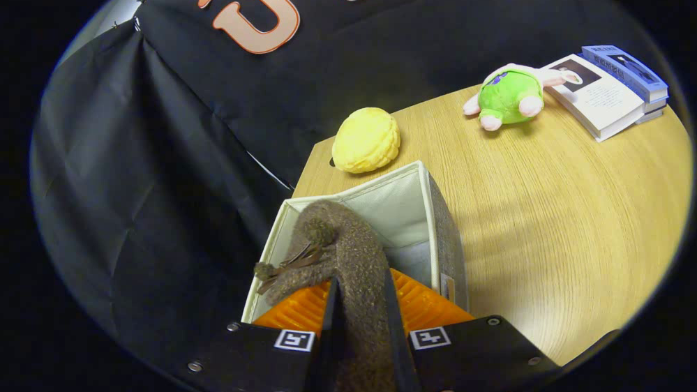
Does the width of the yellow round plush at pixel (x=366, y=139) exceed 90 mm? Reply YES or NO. YES
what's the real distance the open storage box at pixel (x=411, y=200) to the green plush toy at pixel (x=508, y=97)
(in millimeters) 283 mm
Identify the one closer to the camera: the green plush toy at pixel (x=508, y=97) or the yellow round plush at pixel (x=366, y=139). the green plush toy
